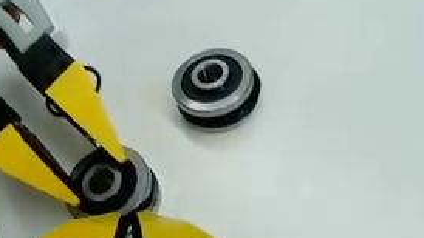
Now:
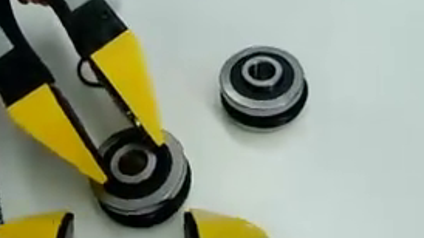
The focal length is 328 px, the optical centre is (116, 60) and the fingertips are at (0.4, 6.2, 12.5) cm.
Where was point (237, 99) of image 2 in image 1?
[190, 105]
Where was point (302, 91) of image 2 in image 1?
[254, 85]
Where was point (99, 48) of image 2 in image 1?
[52, 83]
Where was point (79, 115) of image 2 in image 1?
[48, 146]
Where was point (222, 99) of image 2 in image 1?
[177, 107]
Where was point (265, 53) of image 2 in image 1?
[211, 56]
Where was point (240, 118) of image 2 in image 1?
[197, 121]
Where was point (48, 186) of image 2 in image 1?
[34, 216]
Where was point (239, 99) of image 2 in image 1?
[192, 105]
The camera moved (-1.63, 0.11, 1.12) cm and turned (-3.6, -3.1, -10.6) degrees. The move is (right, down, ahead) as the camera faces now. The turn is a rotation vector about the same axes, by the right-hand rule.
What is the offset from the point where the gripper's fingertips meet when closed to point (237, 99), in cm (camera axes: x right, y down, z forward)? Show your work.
Same point in image 1: (190, 105)
Lens distortion: too large to triangulate
Depth by eye ≈ 14.0 cm
Right of the camera ≈ 5.4 cm
Down from the camera ≈ 1.8 cm
Offset = (right, down, depth) − fingertips = (5.4, 1.8, 14.0) − (0.4, 6.2, 12.5) = (5.0, -4.4, 1.5) cm
Between the fingers? no
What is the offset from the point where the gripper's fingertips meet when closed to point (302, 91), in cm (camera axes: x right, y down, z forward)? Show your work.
Same point in image 1: (254, 85)
Lens distortion: too large to triangulate
Depth by eye ≈ 13.5 cm
Right of the camera ≈ 8.6 cm
Down from the camera ≈ 1.5 cm
Offset = (right, down, depth) − fingertips = (8.6, 1.5, 13.5) − (0.4, 6.2, 12.5) = (8.2, -4.7, 1.0) cm
Between the fingers? no
